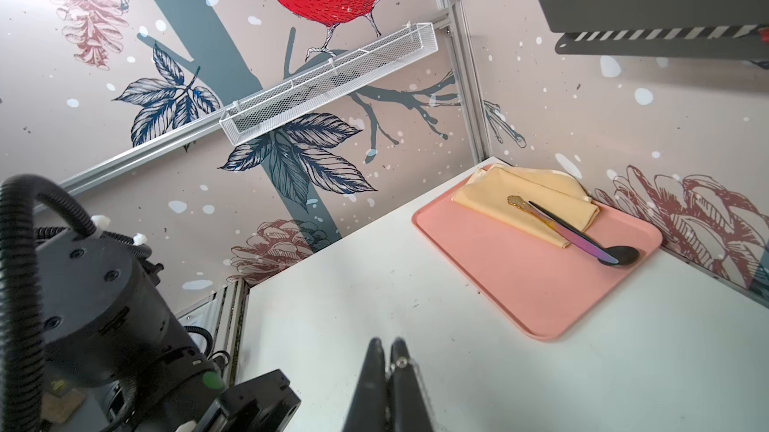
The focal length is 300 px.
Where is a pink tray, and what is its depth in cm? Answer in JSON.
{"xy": [544, 283], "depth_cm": 46.5}
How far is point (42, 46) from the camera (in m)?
0.510
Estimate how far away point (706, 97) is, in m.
0.352
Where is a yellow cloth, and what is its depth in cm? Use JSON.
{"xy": [555, 191], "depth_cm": 58.7}
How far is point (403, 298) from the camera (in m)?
0.545
